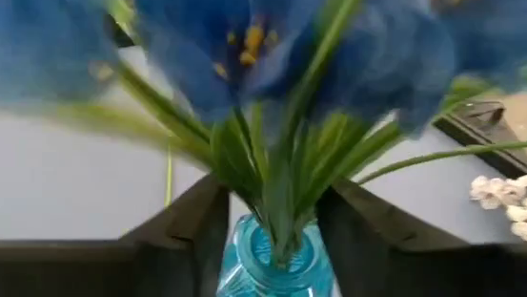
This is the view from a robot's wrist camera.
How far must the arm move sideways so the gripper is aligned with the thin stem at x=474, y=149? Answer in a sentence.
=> The arm's lateral step to align the jaws with the thin stem at x=474, y=149 is 276 millimeters to the right.
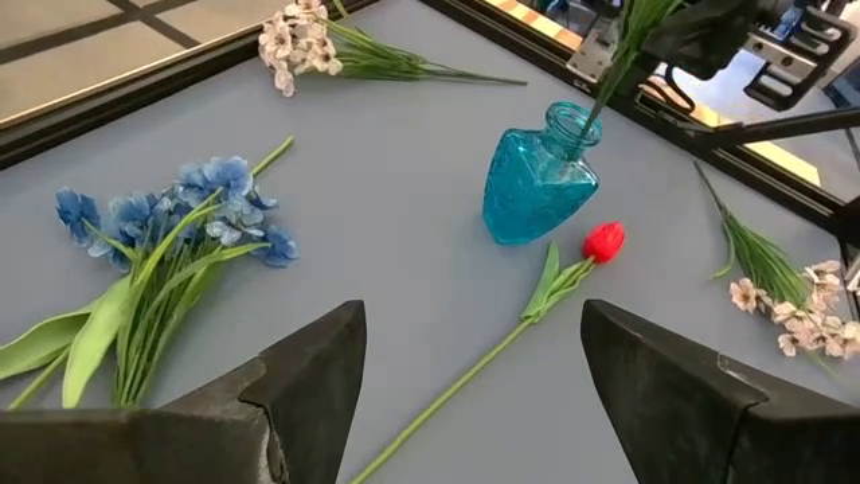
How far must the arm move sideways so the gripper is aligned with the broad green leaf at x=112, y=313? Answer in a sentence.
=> The arm's lateral step to align the jaws with the broad green leaf at x=112, y=313 is 200 millimeters to the left.
